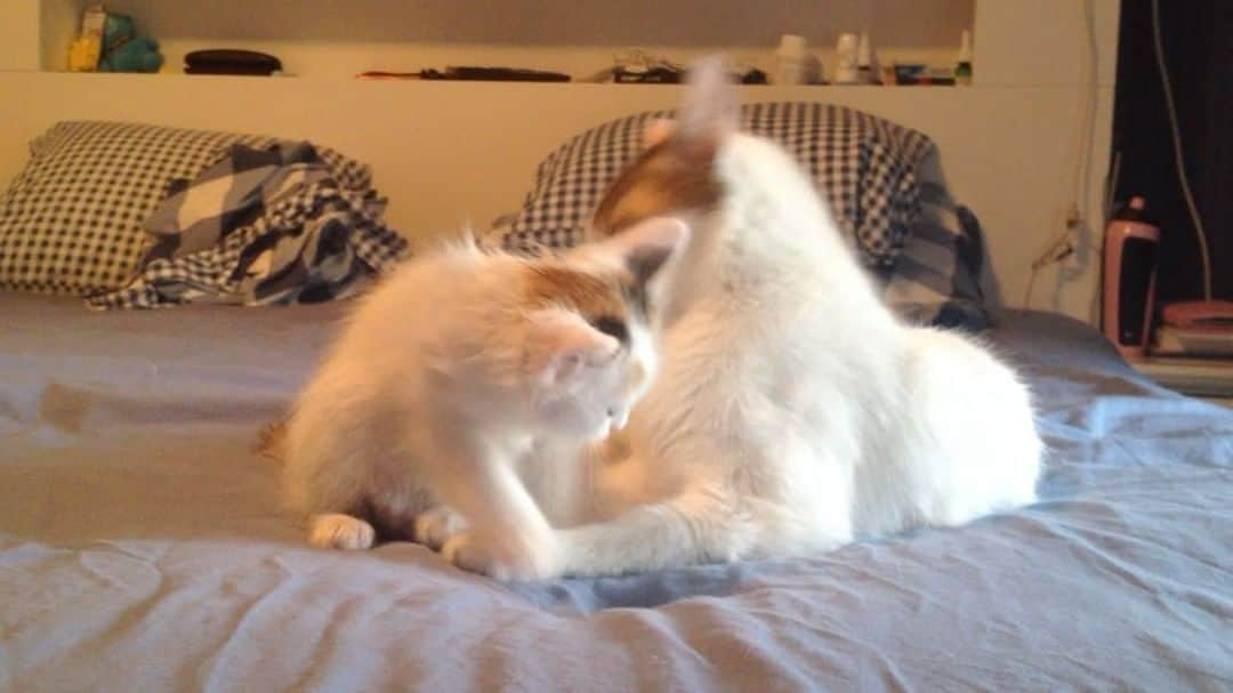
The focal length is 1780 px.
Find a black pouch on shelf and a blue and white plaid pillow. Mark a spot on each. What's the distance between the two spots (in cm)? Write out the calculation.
Black pouch on shelf: pixel (231, 62), depth ≈ 275.2 cm
Blue and white plaid pillow: pixel (840, 172), depth ≈ 225.0 cm
Difference in the image plane ≈ 90.8 cm
Depth difference = 275.2 − 225.0 = 50.2 cm
Total distance = √(difference in the image plane² + depth difference²) = √(90.8² + 50.2²) = 103.8 cm
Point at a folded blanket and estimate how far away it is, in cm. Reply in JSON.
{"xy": [264, 233], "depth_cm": 235.0}
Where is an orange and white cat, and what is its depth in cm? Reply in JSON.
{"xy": [787, 376], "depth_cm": 147.5}
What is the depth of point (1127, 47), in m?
2.58
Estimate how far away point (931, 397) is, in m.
1.52
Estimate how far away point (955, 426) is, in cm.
153.1
